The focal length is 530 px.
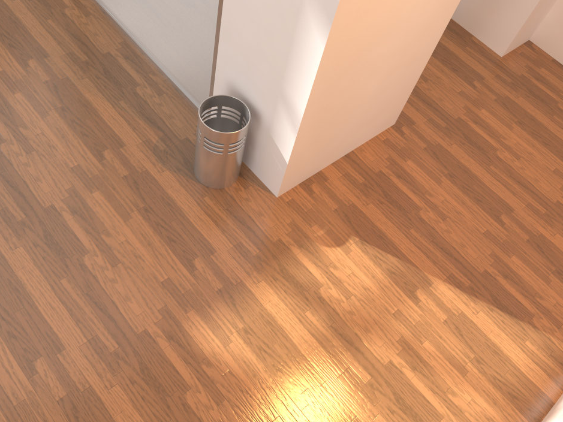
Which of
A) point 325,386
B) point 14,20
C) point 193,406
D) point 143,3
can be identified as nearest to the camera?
point 193,406

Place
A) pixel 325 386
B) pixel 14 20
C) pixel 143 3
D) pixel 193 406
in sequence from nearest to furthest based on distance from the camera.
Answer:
pixel 193 406 < pixel 325 386 < pixel 143 3 < pixel 14 20

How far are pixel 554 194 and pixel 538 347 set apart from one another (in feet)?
3.52

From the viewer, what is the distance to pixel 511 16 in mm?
3745

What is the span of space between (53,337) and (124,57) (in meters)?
1.76

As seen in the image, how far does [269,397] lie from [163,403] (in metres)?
0.44

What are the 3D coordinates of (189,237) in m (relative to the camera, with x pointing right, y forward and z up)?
(-0.46, 2.64, -0.13)

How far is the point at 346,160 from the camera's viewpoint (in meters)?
3.11

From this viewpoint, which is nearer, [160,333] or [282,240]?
[160,333]

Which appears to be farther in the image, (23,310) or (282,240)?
(282,240)

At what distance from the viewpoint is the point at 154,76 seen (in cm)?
319

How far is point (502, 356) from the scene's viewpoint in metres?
2.60

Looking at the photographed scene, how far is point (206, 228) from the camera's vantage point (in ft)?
8.82

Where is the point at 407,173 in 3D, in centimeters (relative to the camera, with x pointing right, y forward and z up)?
(74, 314, 22)

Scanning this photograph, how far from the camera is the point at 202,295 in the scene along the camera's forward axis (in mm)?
2487

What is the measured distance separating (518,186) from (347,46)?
1700 mm

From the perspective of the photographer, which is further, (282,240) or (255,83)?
(282,240)

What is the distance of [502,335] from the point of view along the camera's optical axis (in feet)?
8.75

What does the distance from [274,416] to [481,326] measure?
1.16 meters

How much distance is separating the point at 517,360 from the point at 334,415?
98 centimetres

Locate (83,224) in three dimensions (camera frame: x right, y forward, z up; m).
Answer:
(-0.96, 2.57, -0.07)

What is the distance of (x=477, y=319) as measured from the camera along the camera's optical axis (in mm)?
2691

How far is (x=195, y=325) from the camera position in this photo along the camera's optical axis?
94.6 inches
